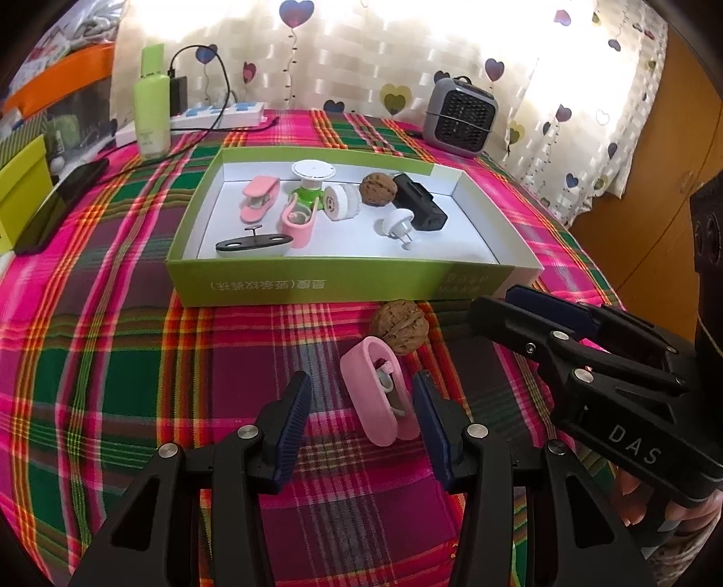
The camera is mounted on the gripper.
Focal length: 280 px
Q1. Would a gripper moving from the walnut to the power strip need to go rightward in the frame?
A1. no

Q2. Which side edge of the image is the power strip not nearer to than the walnut, right or left?
A2. right

